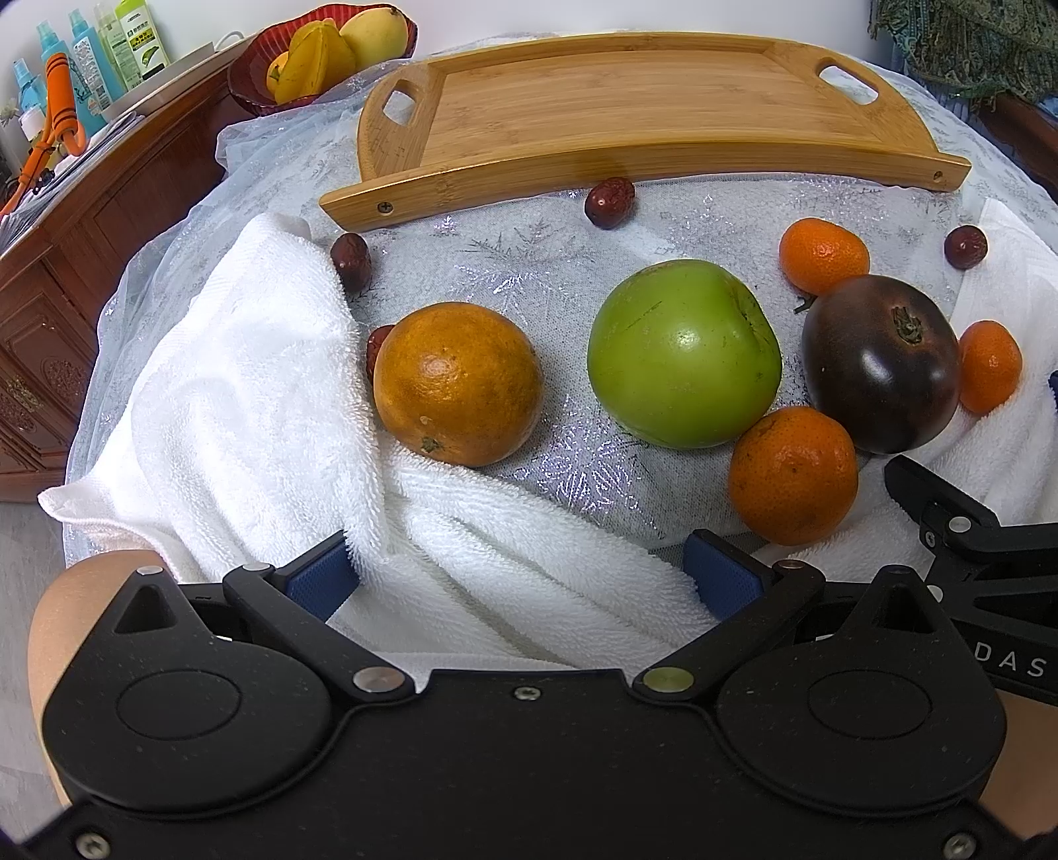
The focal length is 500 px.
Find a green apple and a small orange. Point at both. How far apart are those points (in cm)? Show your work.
Green apple: pixel (685, 362), depth ≈ 12.3 cm
Small orange: pixel (795, 475), depth ≈ 12.3 cm
Offset in the image plane ≈ 4.6 cm
Depth offset = 12.3 - 12.3 = 0.0 cm
Total distance = √(offset in the image plane² + depth offset²) = √(4.6² + 0.0²) = 4.6 cm
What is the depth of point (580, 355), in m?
0.18
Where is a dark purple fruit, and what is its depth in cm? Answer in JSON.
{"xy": [879, 350], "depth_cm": 12.1}
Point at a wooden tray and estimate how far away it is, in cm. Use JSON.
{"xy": [549, 114], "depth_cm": 27.0}
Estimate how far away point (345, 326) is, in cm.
17.8
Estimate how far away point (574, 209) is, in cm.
21.8
